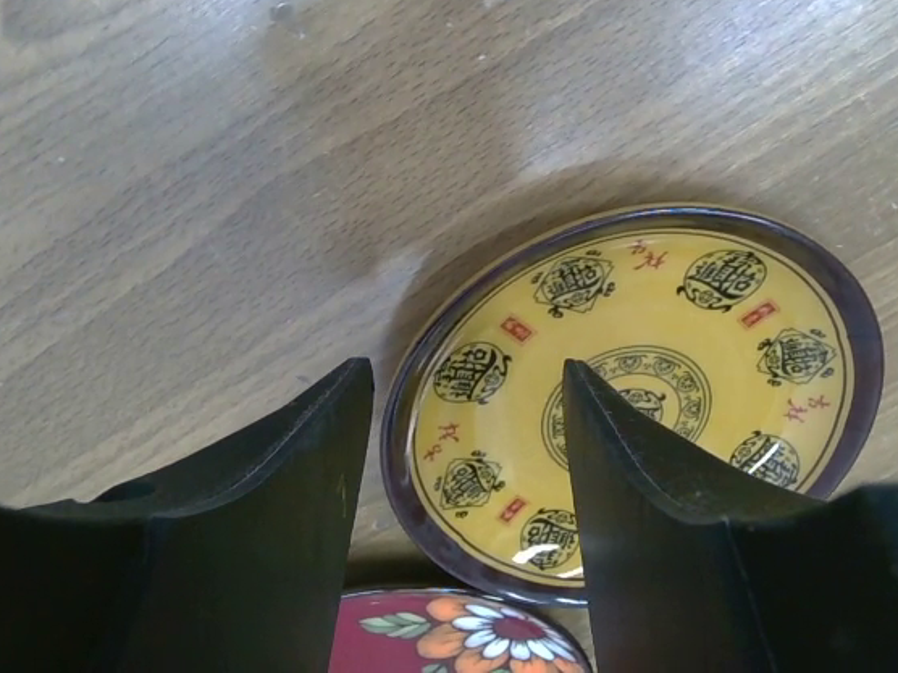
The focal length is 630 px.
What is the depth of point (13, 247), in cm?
15.7
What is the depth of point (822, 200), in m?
0.177
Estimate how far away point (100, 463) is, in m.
0.192
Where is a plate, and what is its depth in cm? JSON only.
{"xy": [727, 326], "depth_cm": 18.8}
